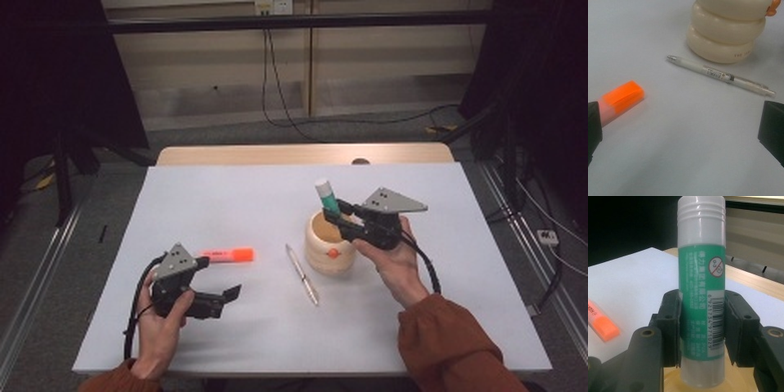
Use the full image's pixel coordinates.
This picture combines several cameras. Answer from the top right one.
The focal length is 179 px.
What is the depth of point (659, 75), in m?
0.233
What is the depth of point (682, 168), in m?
0.156
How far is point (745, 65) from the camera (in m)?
0.267
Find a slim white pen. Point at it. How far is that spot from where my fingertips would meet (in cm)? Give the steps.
Where the fingertips would meet: pixel (677, 109), depth ≈ 11.4 cm
Slim white pen: pixel (720, 75), depth ≈ 23.2 cm
Ahead = object depth − fingertip depth = 23.2 − 11.4 = 11.8 cm
Right of the fingertips ≈ 6.6 cm
Down from the fingertips ≈ -3.6 cm
Total distance = √(ahead² + right² + down²) = √(11.8² + 6.6² + (-3.6)²) = 14.0 cm
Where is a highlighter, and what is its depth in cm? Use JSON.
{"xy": [622, 98], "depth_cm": 18.5}
